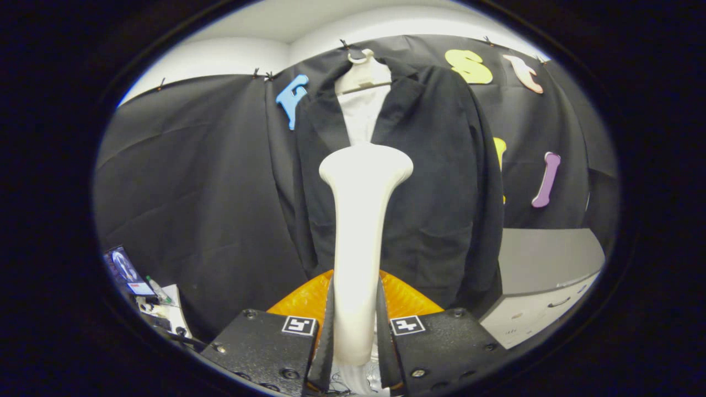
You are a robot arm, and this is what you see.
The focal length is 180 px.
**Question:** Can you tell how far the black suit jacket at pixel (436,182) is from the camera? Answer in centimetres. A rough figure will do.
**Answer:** The black suit jacket at pixel (436,182) sits about 27 centimetres away.

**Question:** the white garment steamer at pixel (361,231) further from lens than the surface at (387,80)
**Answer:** no

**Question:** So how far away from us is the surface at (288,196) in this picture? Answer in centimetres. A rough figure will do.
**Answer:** Somewhere near 93 centimetres.

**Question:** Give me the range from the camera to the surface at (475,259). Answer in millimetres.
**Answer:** The surface at (475,259) sits about 302 millimetres away.

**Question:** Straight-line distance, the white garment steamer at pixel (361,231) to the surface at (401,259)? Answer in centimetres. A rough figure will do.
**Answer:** roughly 23 centimetres

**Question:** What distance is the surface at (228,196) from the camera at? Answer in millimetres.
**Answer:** Close to 730 millimetres.

